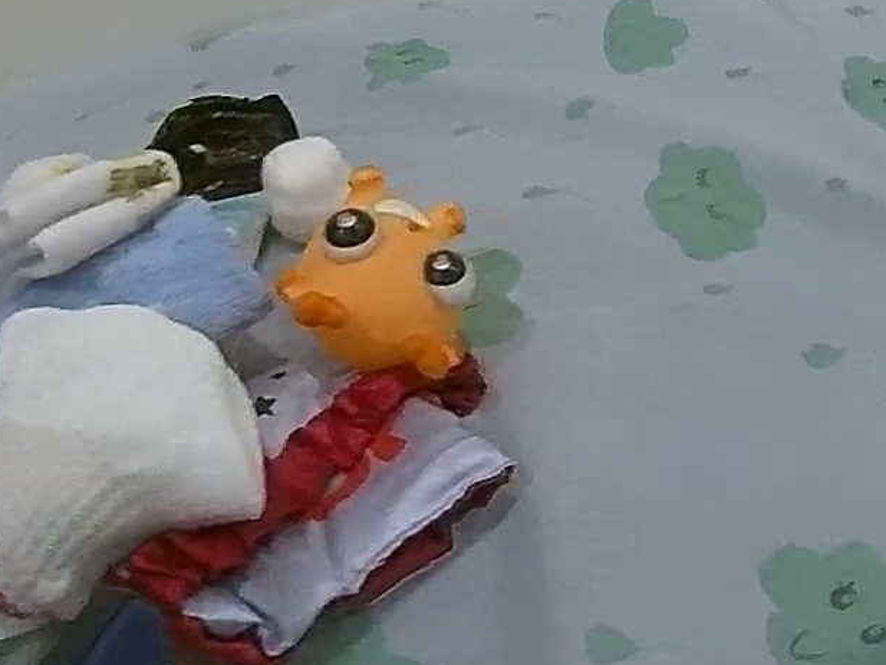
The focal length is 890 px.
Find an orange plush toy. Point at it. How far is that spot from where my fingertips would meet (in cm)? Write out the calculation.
Where the fingertips would meet: pixel (547, 581), depth ≈ 12.9 cm
Orange plush toy: pixel (379, 286), depth ≈ 24.2 cm
Ahead = object depth - fingertip depth = 24.2 - 12.9 = 11.3 cm
Right of the fingertips ≈ -4.5 cm
Down from the fingertips ≈ -5.0 cm
Straight-line distance = sqrt(ahead^2 + right^2 + down^2) = sqrt(11.3^2 + (-4.5)^2 + (-5.0)^2) = 13.2 cm
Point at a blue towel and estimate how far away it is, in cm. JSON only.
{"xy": [180, 266], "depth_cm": 25.5}
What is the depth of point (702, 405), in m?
0.261
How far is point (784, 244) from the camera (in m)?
0.313
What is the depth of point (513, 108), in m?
0.403
